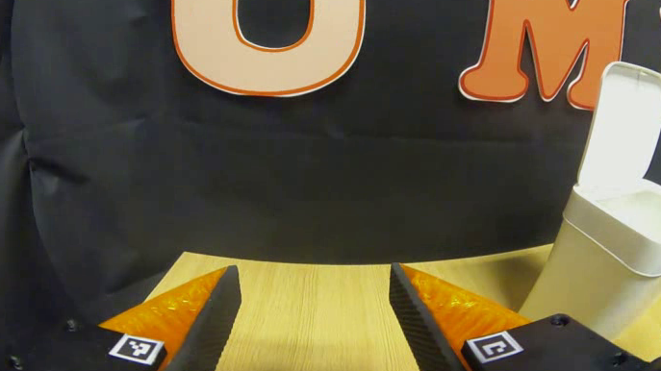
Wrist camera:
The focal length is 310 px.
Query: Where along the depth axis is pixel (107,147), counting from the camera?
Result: ~16.1 in
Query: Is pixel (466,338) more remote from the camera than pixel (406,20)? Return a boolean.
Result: False
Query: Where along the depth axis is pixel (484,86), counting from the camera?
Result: ~15.7 in
